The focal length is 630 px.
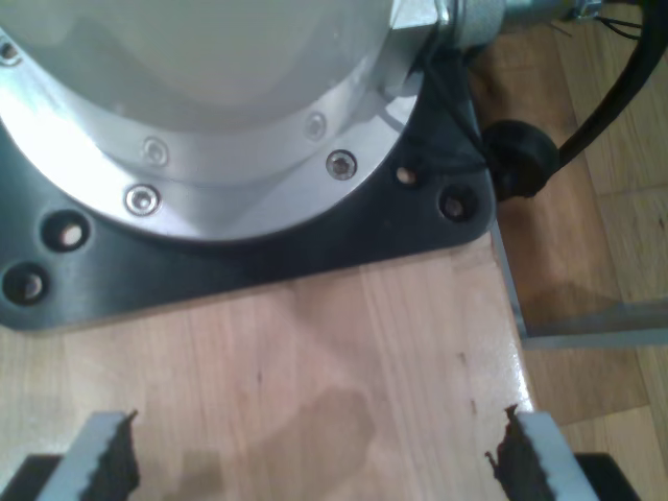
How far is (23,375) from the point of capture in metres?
0.171

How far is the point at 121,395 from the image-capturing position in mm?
173

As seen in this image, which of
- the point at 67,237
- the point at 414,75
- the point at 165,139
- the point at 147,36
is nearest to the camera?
the point at 147,36

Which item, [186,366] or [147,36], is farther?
[186,366]

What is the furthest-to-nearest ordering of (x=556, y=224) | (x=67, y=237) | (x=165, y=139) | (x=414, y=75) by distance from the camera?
(x=556, y=224) → (x=67, y=237) → (x=414, y=75) → (x=165, y=139)

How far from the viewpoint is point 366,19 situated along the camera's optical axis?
87 mm

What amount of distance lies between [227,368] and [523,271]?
934 millimetres

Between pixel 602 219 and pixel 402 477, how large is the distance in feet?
3.278

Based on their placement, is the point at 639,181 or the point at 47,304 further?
the point at 639,181

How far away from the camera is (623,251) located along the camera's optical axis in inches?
42.04

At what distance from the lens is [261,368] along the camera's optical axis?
0.178m

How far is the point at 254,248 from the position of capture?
166 mm

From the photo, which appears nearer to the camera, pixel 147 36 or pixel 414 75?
pixel 147 36

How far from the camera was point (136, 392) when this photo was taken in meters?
0.174

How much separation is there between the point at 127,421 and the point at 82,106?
0.061 meters

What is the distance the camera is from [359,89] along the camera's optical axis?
115 millimetres

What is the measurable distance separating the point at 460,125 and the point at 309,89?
99mm

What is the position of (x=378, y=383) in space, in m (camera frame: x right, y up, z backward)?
(0.012, -0.036, -0.181)

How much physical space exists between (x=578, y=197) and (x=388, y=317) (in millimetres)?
981

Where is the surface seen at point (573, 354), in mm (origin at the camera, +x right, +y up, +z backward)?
(377, -157, -1014)

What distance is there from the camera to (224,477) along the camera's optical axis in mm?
173

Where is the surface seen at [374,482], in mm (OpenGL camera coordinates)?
(11, -63, -177)

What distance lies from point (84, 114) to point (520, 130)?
12.7 centimetres
